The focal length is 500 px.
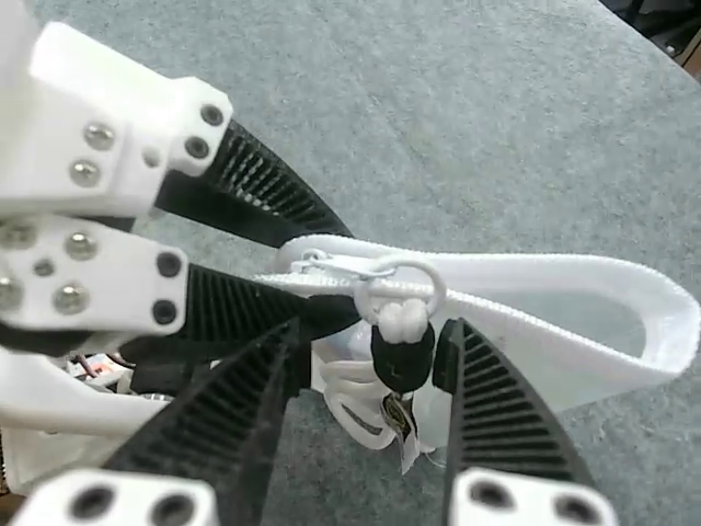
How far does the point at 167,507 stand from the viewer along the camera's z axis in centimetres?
7.3

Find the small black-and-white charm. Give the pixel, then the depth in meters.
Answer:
[402, 353], 0.139 meters

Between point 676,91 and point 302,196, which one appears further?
point 676,91

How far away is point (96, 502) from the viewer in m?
0.073

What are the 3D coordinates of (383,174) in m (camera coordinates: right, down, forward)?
(0.033, -0.069, 0.413)

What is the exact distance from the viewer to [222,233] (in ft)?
1.269

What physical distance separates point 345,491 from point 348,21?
0.431 meters

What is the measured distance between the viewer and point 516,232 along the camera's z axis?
38.6cm

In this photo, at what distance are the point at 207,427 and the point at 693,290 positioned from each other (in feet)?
1.277

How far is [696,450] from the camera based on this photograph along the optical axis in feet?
1.018

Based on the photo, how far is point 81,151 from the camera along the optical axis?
0.096 metres

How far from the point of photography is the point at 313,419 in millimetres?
321

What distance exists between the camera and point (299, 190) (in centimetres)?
14.2

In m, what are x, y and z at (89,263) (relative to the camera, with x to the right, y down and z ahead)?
(-0.050, 0.001, 0.099)

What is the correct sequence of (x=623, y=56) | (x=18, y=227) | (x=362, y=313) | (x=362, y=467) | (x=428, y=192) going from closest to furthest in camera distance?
(x=18, y=227), (x=362, y=313), (x=362, y=467), (x=428, y=192), (x=623, y=56)

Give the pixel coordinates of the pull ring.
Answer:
[404,287]

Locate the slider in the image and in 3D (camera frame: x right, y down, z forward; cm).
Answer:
(314,264), at (-0.8, 0.2, 14.5)

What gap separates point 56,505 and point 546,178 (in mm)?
412

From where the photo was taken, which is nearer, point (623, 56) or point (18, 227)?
point (18, 227)

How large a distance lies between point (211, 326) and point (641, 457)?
306 millimetres
